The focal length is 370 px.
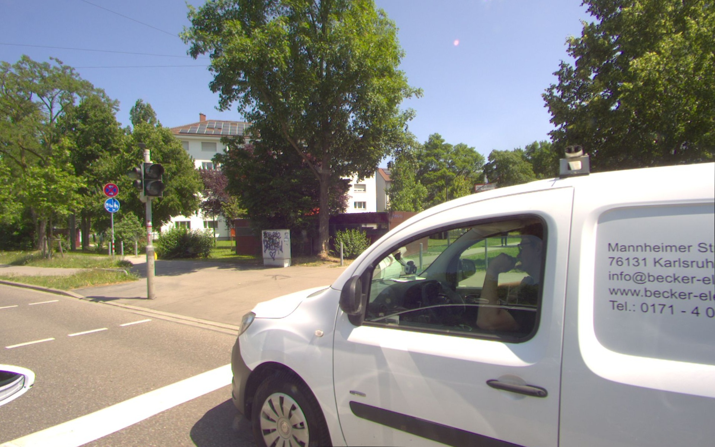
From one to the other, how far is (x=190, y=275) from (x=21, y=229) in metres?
32.8

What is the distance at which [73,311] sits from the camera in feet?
24.3

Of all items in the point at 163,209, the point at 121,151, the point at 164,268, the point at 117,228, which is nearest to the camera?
the point at 164,268

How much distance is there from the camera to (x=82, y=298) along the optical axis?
29.3 ft

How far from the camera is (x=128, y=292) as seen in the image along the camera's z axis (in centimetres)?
947

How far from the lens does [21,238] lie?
3369 centimetres

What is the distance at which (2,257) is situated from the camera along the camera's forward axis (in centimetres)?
2037

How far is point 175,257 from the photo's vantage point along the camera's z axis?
1932cm

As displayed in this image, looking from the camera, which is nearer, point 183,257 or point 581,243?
point 581,243

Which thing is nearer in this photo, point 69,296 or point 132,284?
point 69,296

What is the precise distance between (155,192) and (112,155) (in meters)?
33.9

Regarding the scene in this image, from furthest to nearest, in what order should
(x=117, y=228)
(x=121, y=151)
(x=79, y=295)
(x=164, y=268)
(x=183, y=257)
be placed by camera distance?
(x=121, y=151)
(x=117, y=228)
(x=183, y=257)
(x=164, y=268)
(x=79, y=295)

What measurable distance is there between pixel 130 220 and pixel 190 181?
17.6 ft

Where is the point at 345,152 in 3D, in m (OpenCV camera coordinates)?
(-0.56, -3.30, 16.21)

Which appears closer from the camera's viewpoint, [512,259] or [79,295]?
[512,259]

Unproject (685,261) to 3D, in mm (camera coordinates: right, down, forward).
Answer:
(1180, 108, 1319)

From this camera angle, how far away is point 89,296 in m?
9.02

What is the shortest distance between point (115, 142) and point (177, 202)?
38.0 ft

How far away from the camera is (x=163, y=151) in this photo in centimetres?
3033

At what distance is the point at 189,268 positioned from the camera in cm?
1418

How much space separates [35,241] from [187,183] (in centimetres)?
1809

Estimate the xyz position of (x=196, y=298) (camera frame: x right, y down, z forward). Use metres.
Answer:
(-3.65, 1.48, 8.28)

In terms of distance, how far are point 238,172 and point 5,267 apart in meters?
11.0
